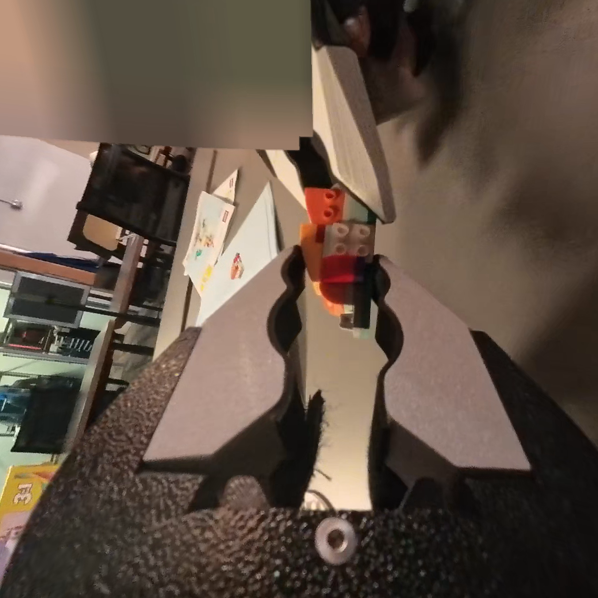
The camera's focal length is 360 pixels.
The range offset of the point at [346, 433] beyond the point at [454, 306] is 4 cm.
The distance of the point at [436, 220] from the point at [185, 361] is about 14 cm.
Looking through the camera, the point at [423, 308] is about 10 cm away.
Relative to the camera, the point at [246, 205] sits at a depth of 43 cm.
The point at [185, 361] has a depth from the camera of 9 cm.
